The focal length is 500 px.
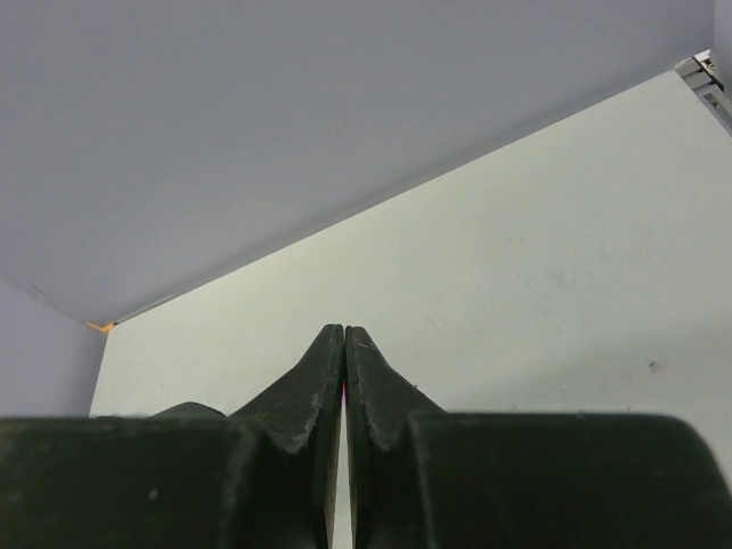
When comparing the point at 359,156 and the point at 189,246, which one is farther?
the point at 189,246

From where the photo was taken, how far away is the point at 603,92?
70.6 cm

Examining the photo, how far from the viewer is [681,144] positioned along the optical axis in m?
0.603

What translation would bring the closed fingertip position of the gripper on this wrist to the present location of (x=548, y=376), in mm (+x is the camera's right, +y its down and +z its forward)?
(205, 93, 393)

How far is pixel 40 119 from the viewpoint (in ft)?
2.062

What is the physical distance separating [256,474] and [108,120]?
2.391 ft

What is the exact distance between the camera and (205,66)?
60.4cm

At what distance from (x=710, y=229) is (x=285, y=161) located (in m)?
0.543

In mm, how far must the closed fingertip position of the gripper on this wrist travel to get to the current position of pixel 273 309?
679

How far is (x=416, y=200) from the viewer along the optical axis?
77.5 centimetres

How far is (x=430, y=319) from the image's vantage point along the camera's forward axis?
25.70 inches

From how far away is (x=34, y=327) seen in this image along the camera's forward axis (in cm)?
89.7

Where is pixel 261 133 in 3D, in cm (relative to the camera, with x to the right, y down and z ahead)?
(-14.7, -19.9, 69.3)

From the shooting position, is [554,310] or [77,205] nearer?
[554,310]

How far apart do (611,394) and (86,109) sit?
706 mm

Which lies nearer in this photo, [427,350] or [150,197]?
[427,350]

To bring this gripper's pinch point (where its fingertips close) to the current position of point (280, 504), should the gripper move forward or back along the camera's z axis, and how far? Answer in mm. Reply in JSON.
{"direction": "back", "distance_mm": 104}

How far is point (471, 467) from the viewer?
0.103 ft

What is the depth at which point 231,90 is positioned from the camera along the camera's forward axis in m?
0.635

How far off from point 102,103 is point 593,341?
657mm

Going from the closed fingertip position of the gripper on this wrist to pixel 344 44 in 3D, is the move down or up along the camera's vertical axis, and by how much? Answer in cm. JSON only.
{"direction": "up", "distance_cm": 30.0}

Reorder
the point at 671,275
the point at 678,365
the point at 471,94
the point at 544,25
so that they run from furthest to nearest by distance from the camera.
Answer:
the point at 471,94
the point at 544,25
the point at 671,275
the point at 678,365

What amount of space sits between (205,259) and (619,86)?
71.3 centimetres

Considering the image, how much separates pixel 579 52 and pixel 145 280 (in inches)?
31.61

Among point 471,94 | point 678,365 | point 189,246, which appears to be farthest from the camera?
point 189,246

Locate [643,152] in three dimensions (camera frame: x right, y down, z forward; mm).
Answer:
(346, -152, 623)

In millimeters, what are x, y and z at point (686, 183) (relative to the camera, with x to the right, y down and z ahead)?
(369, -105, 575)
